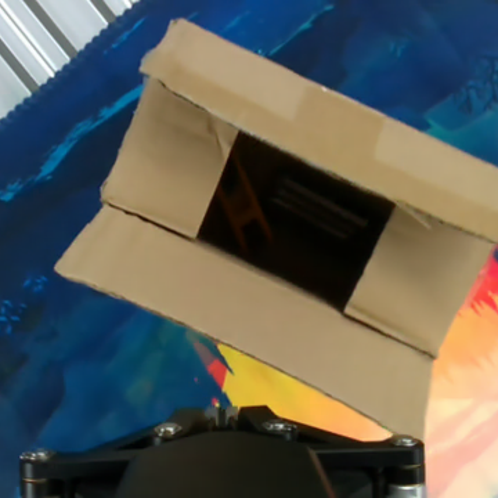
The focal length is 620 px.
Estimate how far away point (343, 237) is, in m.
0.460
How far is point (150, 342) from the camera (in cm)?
48.8
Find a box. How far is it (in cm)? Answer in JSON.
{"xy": [299, 226], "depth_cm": 46.4}
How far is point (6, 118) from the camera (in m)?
0.481
